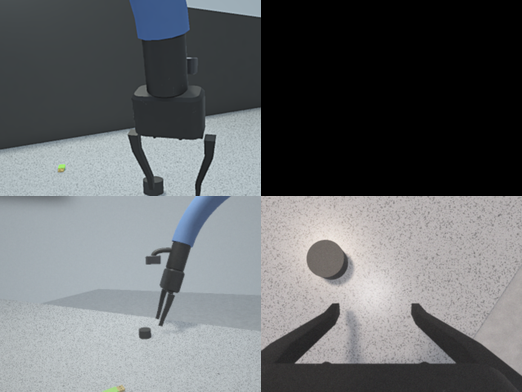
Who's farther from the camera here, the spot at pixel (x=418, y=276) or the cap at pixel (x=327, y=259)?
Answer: the spot at pixel (x=418, y=276)
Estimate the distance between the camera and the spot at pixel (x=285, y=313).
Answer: Around 18.6 centimetres.
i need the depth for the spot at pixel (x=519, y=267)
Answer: Around 19.9 centimetres.
